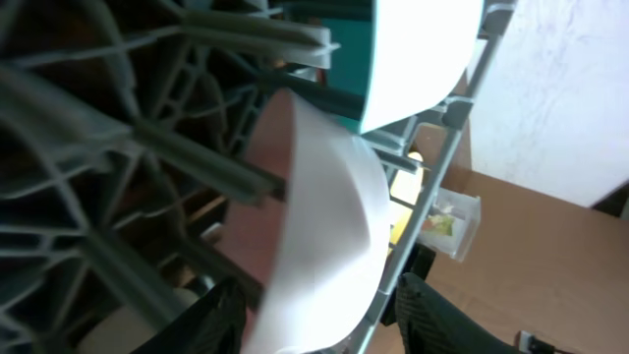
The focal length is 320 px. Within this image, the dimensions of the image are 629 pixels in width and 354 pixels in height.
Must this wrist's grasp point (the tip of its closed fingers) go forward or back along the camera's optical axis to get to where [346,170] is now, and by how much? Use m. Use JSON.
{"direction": "forward", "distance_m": 0.019}

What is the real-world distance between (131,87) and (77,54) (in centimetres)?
2.3

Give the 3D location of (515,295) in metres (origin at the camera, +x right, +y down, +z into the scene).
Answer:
(0.631, 0.375, 1.006)

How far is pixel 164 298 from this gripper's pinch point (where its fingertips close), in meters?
0.06

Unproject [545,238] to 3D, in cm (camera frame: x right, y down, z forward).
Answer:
(73.6, 19.6, 101.7)

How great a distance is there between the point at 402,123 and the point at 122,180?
0.501 feet

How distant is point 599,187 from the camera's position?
84.2 cm

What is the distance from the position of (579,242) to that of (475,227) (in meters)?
0.40

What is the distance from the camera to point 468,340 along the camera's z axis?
0.193 feet

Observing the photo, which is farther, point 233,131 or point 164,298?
point 233,131

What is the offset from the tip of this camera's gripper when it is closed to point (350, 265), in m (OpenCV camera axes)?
(0.012, -0.003, 0.015)

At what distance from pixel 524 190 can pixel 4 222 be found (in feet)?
4.16

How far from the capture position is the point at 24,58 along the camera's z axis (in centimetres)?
10.5

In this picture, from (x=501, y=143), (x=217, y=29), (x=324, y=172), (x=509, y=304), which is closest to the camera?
(x=324, y=172)

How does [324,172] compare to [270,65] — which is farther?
[270,65]

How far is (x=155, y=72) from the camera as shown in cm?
14.5

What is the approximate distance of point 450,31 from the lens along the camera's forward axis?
0.426 feet

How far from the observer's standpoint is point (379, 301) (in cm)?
27.2

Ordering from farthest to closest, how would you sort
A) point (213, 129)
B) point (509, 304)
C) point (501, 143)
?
point (509, 304)
point (501, 143)
point (213, 129)

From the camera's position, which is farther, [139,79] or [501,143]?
[501,143]

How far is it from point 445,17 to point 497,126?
763 millimetres

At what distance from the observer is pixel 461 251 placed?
2.828 ft

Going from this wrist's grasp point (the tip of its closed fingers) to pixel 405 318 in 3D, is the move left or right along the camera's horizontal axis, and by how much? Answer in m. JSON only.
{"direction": "right", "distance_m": 0.021}

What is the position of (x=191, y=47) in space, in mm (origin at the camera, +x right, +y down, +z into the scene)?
(-60, -62, 152)

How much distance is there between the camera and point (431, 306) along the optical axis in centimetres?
7.0

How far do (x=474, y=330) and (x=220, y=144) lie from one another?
0.16m

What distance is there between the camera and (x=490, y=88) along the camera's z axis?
2.108 ft
